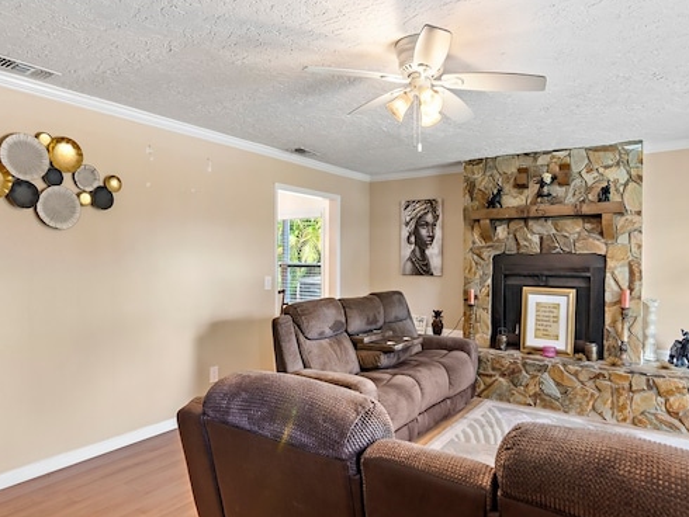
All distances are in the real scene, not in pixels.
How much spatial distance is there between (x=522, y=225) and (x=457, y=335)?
1.46 meters

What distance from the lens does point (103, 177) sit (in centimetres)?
324

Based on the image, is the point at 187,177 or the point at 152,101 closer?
the point at 152,101

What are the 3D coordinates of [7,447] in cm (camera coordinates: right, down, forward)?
(-196, 110, 280)

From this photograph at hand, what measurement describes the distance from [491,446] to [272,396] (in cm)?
253

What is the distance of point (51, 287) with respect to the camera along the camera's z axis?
2.99m

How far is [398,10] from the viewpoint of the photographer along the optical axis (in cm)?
191

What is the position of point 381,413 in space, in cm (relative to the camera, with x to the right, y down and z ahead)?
(10, 41, 123)

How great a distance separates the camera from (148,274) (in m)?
3.51

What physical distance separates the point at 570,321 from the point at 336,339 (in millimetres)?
2289

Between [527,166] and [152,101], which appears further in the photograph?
[527,166]

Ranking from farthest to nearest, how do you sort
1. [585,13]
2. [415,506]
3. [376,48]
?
[376,48] → [585,13] → [415,506]

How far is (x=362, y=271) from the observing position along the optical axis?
5.86 meters

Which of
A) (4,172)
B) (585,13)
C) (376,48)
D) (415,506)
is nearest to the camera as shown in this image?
(415,506)

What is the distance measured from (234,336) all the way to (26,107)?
7.53ft

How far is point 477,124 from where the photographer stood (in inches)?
140

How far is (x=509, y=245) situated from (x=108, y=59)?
3.79m

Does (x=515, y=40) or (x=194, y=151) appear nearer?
(x=515, y=40)

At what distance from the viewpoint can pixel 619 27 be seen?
6.58ft

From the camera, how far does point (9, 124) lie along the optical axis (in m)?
2.79

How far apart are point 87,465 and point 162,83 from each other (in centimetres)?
247

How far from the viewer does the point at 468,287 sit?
4889 millimetres

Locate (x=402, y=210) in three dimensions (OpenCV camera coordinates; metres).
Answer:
(0.73, -0.60, 5.71)
